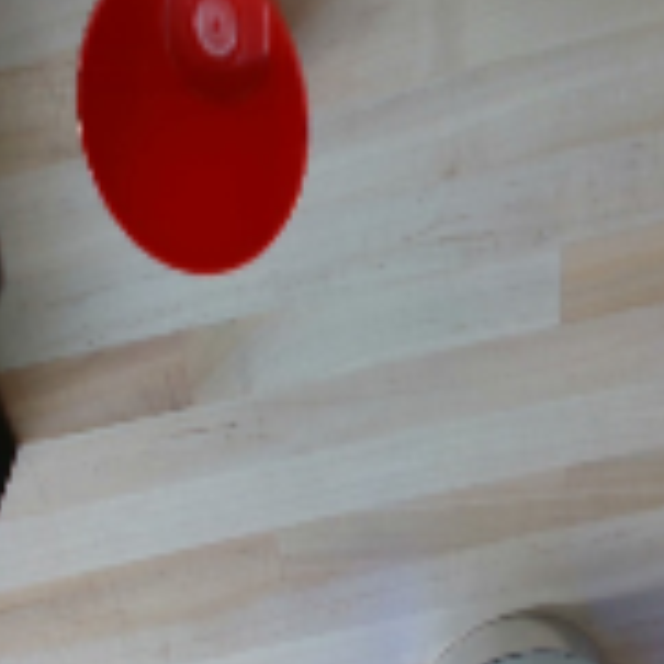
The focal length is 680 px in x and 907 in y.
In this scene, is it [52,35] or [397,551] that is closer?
[52,35]

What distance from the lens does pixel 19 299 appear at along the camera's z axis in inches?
12.73

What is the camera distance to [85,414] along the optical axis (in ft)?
1.148

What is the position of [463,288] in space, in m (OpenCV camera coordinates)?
(0.065, -0.016, 0.336)

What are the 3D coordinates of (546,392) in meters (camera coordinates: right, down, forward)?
(0.114, 0.024, 0.361)

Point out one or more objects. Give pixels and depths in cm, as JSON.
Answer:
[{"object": "red cup", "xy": [194, 128], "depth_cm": 27.1}]

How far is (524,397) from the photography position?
361mm

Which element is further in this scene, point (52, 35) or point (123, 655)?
point (123, 655)

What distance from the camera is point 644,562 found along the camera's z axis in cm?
40.9

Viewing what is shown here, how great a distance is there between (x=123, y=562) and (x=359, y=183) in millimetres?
212

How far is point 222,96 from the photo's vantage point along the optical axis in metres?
0.285

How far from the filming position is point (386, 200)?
317 millimetres

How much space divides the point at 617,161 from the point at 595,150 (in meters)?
0.012

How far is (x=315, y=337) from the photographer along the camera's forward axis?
343 millimetres

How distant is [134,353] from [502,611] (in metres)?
0.248

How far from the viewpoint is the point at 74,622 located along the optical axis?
0.402 metres

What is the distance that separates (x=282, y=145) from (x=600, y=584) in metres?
0.295
